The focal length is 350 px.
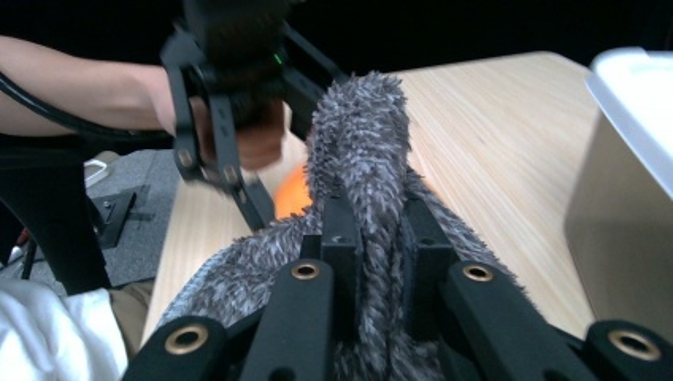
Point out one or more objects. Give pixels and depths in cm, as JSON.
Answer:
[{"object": "grey furry cloth", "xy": [361, 150], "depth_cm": 9.5}]

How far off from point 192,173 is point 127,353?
0.830 ft

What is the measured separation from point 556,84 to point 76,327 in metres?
0.649

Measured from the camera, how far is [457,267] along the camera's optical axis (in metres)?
0.071

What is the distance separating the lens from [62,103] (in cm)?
29.3

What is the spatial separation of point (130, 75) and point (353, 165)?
273 millimetres

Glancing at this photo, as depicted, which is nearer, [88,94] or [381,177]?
[381,177]

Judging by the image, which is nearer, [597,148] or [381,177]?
[381,177]

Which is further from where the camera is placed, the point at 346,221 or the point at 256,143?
the point at 256,143

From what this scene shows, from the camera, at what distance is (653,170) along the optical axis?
15.3 cm

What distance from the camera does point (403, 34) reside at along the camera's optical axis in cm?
61.3

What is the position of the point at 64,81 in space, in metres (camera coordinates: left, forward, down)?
(0.227, 0.286, -0.091)

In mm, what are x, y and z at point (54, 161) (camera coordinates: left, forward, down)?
(292, 355, -30)

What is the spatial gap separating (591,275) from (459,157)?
174 millimetres

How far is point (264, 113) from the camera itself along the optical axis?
23.8 centimetres

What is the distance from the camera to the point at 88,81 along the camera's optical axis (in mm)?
286

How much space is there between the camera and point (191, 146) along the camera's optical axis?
0.164m

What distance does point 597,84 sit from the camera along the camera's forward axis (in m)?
0.207
